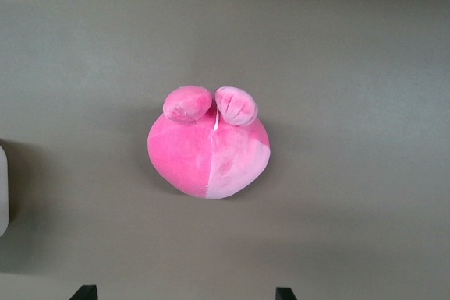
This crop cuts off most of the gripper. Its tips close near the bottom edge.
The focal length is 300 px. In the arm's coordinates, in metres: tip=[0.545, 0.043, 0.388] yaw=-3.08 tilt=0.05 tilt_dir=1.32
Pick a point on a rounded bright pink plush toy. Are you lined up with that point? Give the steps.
Rounded bright pink plush toy: at (209, 148)
Going straight down, the gripper lands at: (203, 194)
Error right in the image: about 0.009 m
Error up in the image: about 0.069 m
Image right, in the arm's axes = (cos(yaw), sin(yaw)) = (cos(-3.08), sin(-3.08)) = (-0.998, -0.062)
Image up, in the arm's axes = (-sin(yaw), cos(yaw)) = (0.062, -0.998)
Move = error right * image right + error up * image up = 0.009 * (-0.998, -0.062) + 0.069 * (0.062, -0.998) = (-0.005, -0.069) m
Goal = tip + move = (0.545, 0.043) + (-0.005, -0.069) = (0.540, -0.026) m
Length of the move = sqrt((-0.005)^2 + (-0.069)^2) = 0.069 m
Lined up (within 0.02 m)? 0.069 >= 0.02, so no
